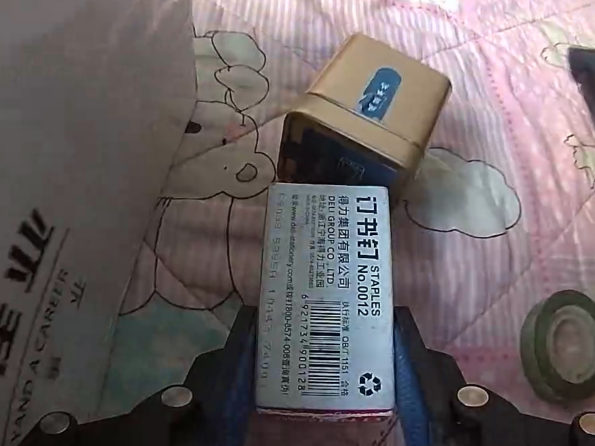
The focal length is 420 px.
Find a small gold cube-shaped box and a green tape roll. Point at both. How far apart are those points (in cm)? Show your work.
Small gold cube-shaped box: at (363, 125), depth ≈ 13.2 cm
Green tape roll: at (566, 338), depth ≈ 15.0 cm
Difference across the image ≈ 12.3 cm
Depth difference = 15.0 − 13.2 = 1.8 cm
Total distance = √(difference across the image² + depth difference²) = √(12.3² + 1.8²) = 12.4 cm
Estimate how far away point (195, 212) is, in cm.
15.7
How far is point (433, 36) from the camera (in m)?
0.232
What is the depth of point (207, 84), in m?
0.188
